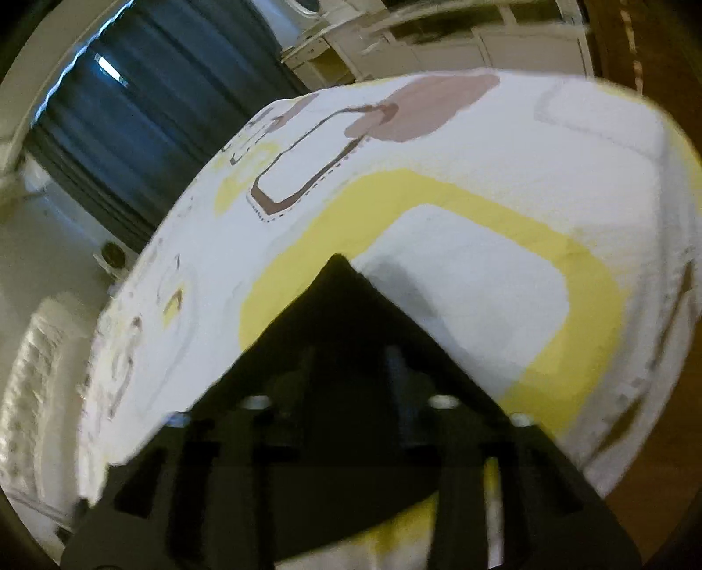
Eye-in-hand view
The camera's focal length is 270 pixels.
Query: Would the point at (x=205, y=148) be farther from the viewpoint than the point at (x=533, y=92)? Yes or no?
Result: Yes.
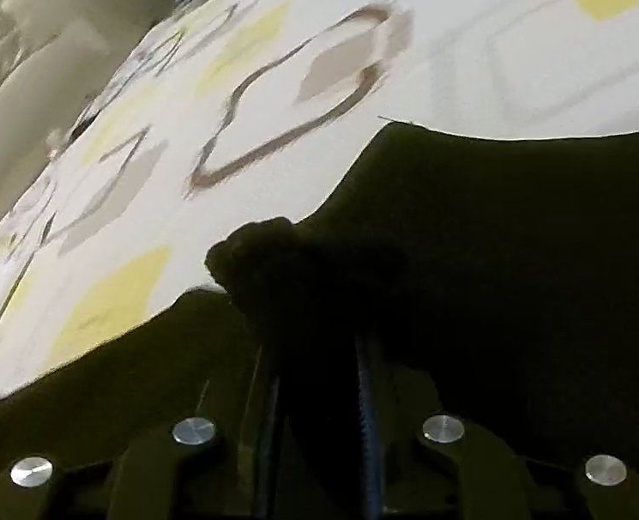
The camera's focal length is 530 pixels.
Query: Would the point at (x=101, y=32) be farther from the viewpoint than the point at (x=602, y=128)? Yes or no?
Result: Yes.
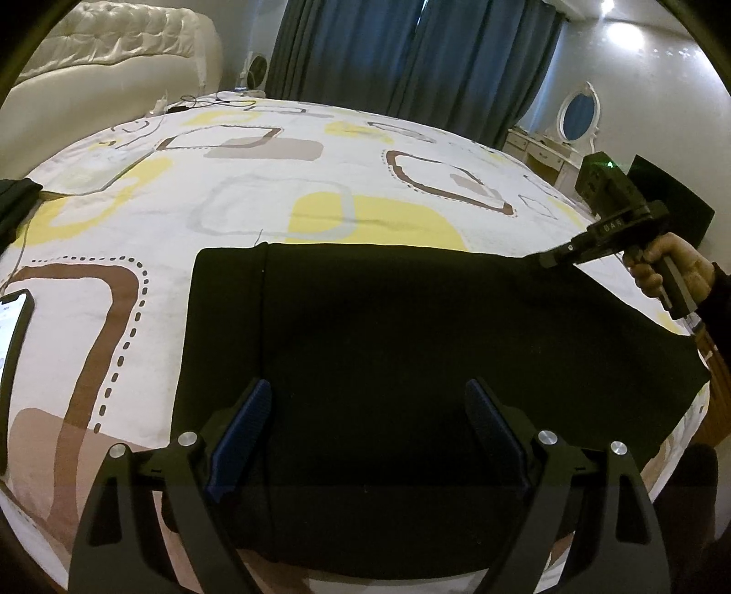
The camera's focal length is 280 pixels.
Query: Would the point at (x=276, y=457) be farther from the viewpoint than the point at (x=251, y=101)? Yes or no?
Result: No.
